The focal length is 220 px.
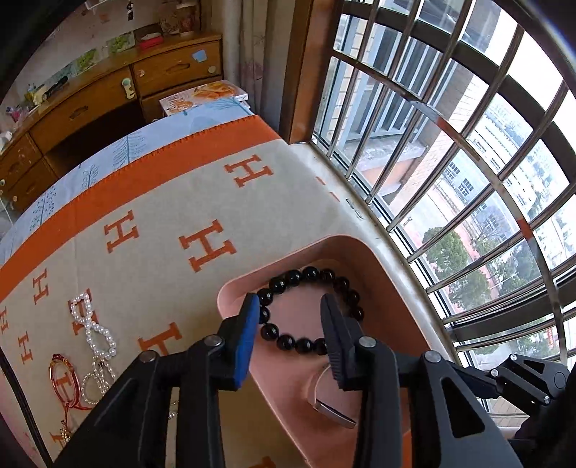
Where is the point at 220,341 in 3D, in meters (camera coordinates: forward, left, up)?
(0.077, 0.025, -0.037)

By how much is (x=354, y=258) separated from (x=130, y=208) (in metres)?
0.261

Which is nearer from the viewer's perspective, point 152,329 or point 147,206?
point 152,329

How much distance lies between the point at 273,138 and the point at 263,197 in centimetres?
11.1

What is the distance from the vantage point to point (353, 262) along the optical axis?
19.5 cm

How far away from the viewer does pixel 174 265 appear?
198 millimetres

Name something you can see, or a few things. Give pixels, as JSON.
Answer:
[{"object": "pearl strand", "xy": [92, 329]}, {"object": "red bangle", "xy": [61, 373]}]

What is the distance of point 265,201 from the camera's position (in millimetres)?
242

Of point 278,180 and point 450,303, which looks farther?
point 450,303

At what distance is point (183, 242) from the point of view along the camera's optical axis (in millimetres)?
210

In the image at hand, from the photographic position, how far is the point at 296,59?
51.2 cm

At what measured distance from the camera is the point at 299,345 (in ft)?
0.567

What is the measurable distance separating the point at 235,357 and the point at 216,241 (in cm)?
15.9

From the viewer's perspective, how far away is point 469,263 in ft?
1.466

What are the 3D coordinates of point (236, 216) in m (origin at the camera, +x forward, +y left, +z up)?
(0.230, 0.054, 0.030)

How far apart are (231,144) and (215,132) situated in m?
0.043

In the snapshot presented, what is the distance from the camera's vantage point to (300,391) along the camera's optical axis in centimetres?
15.8

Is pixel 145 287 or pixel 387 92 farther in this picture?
pixel 387 92
